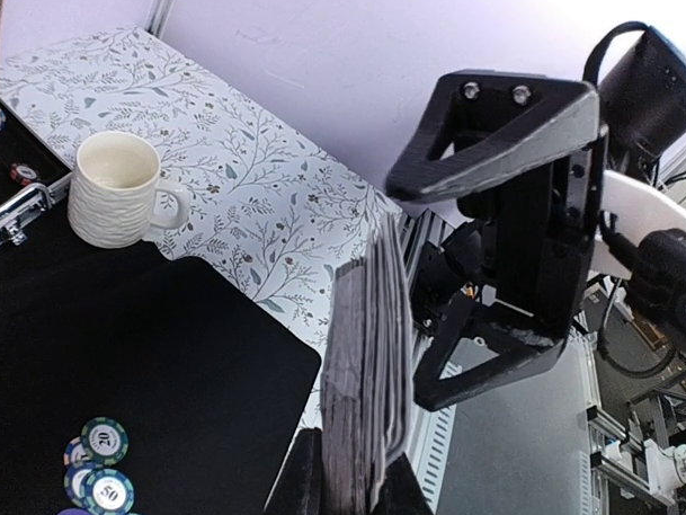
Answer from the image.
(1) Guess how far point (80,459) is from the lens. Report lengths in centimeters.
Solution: About 22.5 cm
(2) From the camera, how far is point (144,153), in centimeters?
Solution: About 35.9 cm
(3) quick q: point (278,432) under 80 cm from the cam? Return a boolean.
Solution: True
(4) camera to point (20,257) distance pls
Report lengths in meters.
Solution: About 0.284 m
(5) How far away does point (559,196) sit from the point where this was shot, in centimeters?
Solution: About 15.0 cm
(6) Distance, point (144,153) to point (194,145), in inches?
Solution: About 6.6 in
